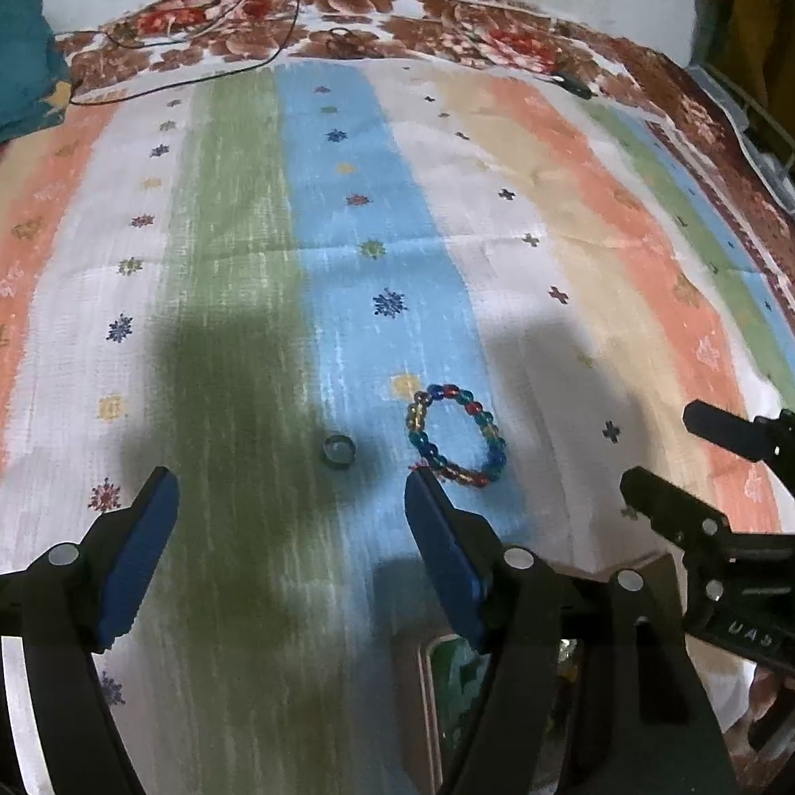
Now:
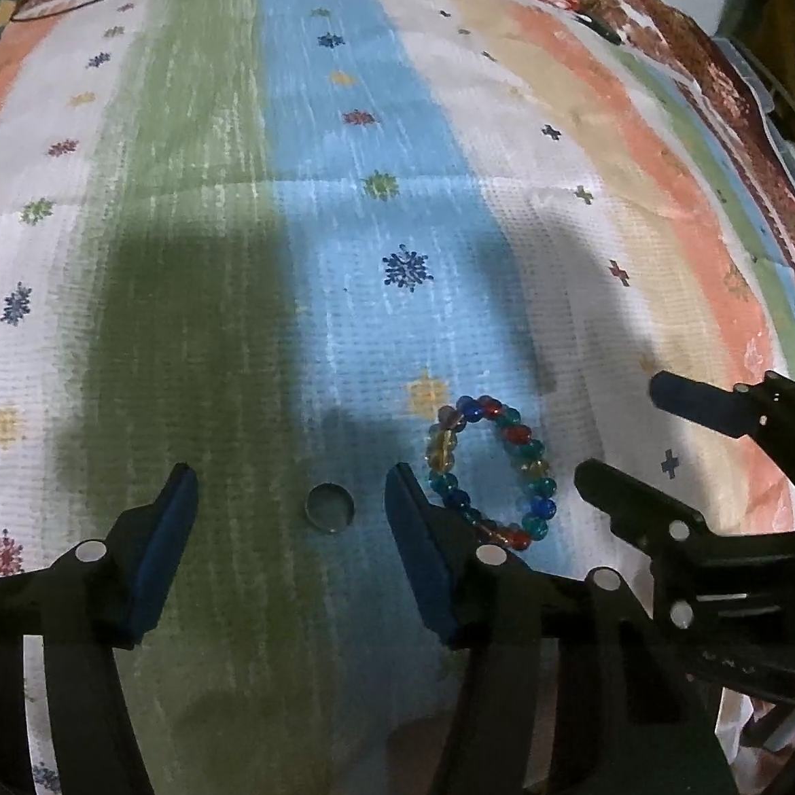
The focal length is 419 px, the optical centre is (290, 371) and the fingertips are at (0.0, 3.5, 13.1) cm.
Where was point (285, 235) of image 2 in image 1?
[307, 285]
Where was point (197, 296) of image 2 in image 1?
[249, 324]
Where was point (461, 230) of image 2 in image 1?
[428, 274]
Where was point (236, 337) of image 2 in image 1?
[276, 348]
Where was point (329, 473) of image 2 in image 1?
[339, 429]
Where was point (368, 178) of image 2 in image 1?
[363, 244]
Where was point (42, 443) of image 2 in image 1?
[142, 417]
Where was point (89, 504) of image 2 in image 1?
[175, 453]
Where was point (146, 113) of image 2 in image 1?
[203, 198]
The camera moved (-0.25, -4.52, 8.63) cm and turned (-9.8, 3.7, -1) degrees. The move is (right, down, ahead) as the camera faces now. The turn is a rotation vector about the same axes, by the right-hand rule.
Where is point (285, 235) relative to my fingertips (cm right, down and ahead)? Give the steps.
In image 1: (307, 285)
Lens distortion: too large to triangulate
Estimated depth: about 18.8 cm
Right of the camera: about -0.2 cm
Down from the camera: about -6.3 cm
Offset = (right, down, depth) - fingertips = (-0.2, -6.3, 18.8) - (0.0, 3.5, 13.1) = (-0.2, -9.8, 5.7) cm
Between the fingers? no
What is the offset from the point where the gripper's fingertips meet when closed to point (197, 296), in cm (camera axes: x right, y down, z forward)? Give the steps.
In image 1: (249, 324)
Lens distortion: small
Corrected for the turn = (249, 324) rotated by (9.8, -3.7, 1) degrees = (221, 248)
Parallax in y = 248 - 296 = -48 px
Pixels from centre = 248 - 371 = -123 px
Depth = (focal length * move down - pixels from centre * move ahead) / parallax = (419 * (-4.52) - (-123) * 8.63) / (-48) = (-1893.88 - (-1061.49)) / (-48) = -832.39 / (-48) = 17.3 cm
Right of the camera: about -4.0 cm
Down from the camera: about -3.2 cm
Offset = (right, down, depth) - fingertips = (-4.0, -3.2, 17.3) - (0.0, 3.5, 13.1) = (-4.0, -6.7, 4.2) cm
Between the fingers? no
